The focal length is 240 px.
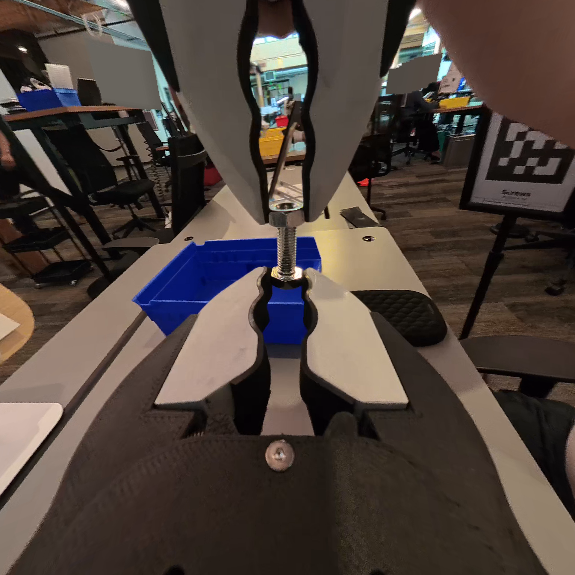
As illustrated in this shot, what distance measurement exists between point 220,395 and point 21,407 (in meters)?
0.51

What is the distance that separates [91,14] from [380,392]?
784.4 centimetres

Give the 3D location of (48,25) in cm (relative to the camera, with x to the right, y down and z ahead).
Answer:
(-464.8, -508.4, 468.3)

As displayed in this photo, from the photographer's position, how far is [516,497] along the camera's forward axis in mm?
229

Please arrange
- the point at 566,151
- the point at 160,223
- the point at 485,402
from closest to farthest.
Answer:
the point at 485,402, the point at 566,151, the point at 160,223

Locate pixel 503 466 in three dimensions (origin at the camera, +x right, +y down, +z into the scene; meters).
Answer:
(0.224, 0.185, 0.249)

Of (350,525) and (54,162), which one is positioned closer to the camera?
(350,525)

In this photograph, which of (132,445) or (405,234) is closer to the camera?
(132,445)

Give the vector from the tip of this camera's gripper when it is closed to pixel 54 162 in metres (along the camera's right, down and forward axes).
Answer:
(-1.824, -0.972, 1.743)

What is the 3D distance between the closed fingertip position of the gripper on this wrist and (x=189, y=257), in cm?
44.9

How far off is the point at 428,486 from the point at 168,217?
9.849ft

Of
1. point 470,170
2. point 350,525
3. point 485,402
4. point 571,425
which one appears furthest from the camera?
point 470,170

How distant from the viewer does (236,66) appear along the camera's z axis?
7.8 centimetres

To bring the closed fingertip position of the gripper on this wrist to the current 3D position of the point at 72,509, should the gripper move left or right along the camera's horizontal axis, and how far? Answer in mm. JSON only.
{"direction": "left", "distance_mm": 41}

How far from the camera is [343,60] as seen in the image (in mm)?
78

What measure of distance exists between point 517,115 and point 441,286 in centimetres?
157.2

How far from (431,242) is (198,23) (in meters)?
2.29

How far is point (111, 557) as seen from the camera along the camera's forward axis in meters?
0.04

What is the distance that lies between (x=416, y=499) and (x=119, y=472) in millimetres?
59

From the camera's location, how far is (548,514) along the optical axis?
21.8 centimetres

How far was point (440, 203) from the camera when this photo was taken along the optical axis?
8.536 feet

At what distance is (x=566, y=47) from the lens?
0.509 feet

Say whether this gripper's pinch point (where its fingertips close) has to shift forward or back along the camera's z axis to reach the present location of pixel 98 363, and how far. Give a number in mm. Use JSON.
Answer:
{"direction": "forward", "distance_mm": 281}

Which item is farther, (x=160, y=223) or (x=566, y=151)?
(x=160, y=223)

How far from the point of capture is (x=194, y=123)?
8.8 cm

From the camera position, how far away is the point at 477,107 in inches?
129.13

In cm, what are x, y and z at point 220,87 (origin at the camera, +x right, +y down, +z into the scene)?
(-2.2, -6.7, 8.1)
